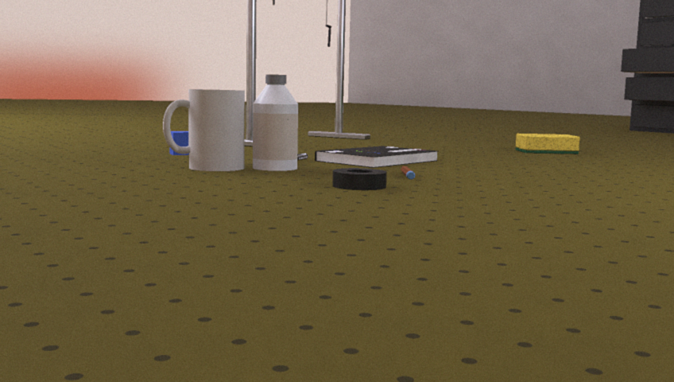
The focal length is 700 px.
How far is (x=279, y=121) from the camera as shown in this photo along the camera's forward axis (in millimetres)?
988

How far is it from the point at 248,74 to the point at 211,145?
0.45 metres

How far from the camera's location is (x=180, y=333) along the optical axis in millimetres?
331

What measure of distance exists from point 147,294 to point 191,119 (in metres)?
0.62

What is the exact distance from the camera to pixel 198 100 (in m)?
0.97

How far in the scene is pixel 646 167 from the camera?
1.17m

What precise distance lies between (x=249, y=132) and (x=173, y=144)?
426 mm

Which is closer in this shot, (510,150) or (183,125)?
(510,150)

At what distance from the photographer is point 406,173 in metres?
0.94

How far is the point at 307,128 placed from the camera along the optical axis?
209.9cm

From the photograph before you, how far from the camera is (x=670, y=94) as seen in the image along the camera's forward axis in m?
2.24

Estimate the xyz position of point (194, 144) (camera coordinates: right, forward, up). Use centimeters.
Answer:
(-20.0, 97.9, 6.5)

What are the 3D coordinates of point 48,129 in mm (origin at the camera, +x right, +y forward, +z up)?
(-736, 1779, 157)

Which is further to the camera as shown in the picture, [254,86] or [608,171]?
[254,86]

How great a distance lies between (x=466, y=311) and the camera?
14.74 inches

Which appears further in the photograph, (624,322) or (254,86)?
(254,86)

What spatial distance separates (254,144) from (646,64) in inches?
67.57
